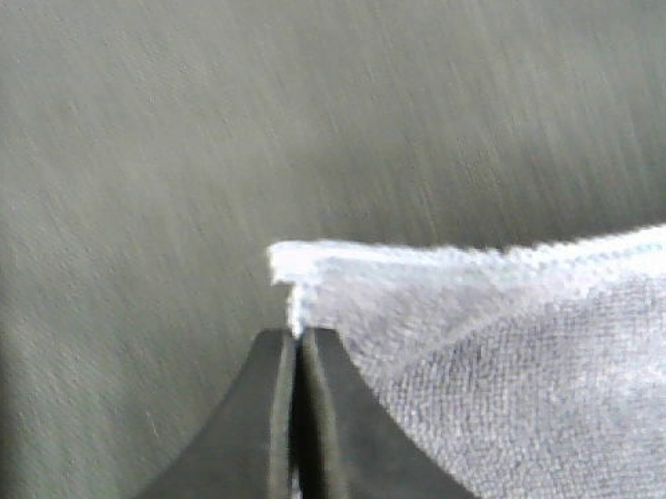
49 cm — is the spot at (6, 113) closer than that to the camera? Yes.
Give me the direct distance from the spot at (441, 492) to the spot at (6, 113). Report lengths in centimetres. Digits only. 24.3
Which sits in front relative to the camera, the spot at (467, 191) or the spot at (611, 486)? spot at (611, 486)
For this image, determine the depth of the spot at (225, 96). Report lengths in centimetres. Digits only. 25.8
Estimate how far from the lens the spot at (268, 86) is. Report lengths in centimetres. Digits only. 25.9
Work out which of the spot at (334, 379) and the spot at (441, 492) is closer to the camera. spot at (441, 492)
